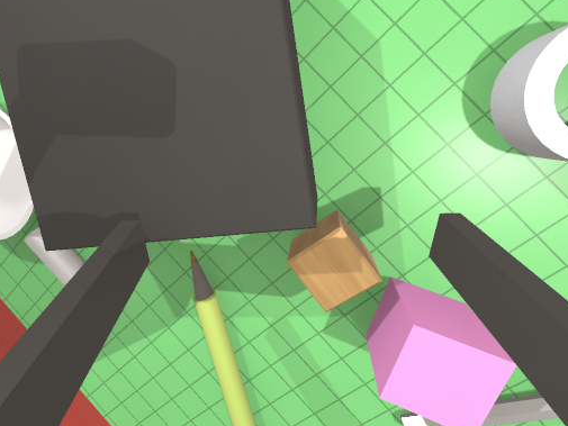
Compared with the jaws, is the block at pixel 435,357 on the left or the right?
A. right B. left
A. right
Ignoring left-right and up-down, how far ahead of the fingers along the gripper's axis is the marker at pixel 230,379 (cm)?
1.0 centimeters
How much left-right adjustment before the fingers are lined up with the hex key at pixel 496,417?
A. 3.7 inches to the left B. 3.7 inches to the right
B. 3.7 inches to the right
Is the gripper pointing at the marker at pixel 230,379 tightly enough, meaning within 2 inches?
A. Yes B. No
B. No
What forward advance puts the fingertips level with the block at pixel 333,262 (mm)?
6 millimeters
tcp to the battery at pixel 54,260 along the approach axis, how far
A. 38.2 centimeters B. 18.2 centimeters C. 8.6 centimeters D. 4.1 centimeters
D. 4.1 centimeters
